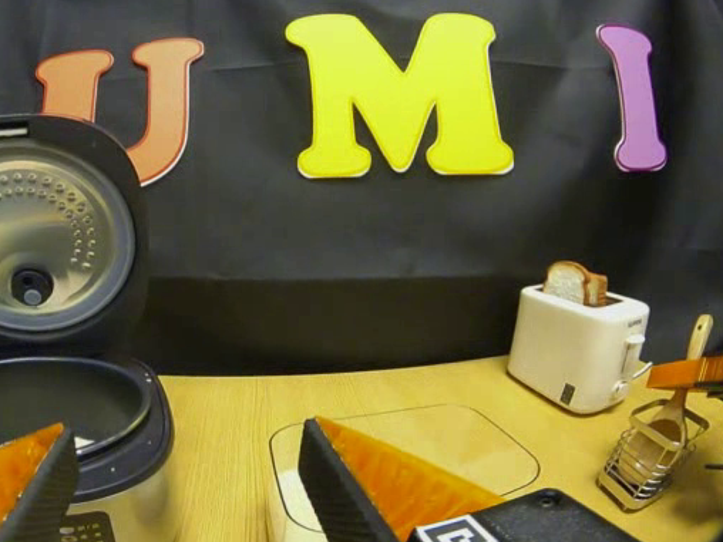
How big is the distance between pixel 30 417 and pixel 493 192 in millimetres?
675

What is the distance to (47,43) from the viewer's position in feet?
1.938

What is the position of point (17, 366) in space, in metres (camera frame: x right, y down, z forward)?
(-0.294, 0.106, 0.306)

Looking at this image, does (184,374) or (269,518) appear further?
(184,374)

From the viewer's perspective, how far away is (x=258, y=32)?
61.9cm

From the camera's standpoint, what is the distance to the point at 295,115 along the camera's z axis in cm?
64.3

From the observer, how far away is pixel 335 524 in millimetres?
108

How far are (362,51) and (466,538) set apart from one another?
69.9 centimetres

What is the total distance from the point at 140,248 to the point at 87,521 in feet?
0.837

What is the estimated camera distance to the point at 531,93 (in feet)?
2.100

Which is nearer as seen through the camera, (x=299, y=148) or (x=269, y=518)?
(x=269, y=518)

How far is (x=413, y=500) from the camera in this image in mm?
100

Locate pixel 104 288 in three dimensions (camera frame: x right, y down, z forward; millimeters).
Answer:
(-224, 20, 351)

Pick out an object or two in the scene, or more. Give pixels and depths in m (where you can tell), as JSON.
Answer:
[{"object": "wooden spoon", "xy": [693, 343]}, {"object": "rice cooker", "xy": [121, 507], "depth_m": 0.188}, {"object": "wire chopstick holder", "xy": [641, 451]}, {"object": "white rice container", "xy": [456, 441], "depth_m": 0.501}]

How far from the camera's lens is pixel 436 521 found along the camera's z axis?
9.0 cm

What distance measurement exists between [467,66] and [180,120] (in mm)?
471

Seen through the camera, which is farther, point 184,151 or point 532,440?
point 184,151

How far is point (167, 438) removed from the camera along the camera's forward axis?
24.4cm
